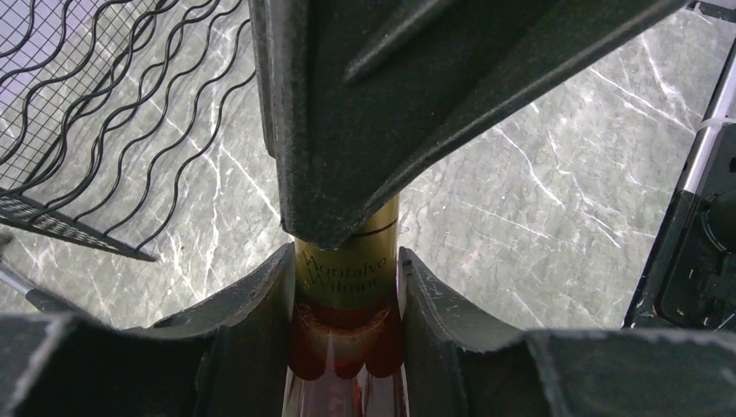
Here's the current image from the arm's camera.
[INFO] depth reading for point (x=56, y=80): 43.8 centimetres
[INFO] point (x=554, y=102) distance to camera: 38.0 centimetres
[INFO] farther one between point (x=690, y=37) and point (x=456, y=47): Point (x=690, y=37)
